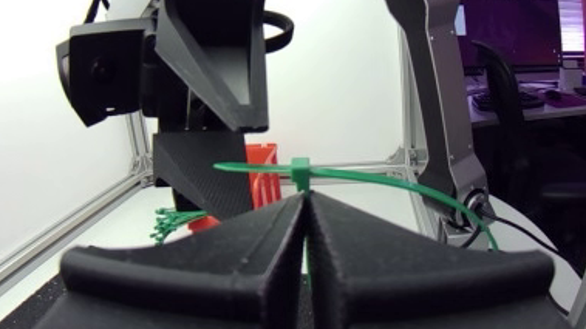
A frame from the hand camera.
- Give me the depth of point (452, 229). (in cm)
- approx. 41.1 centimeters
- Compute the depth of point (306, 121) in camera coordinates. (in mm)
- approx. 829 millimeters
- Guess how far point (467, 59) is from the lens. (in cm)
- approx. 158.1 centimeters
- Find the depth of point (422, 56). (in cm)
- approx. 32.8 centimeters
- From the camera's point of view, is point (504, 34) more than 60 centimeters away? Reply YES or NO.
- YES
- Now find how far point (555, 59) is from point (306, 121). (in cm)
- approx. 158.2 centimeters
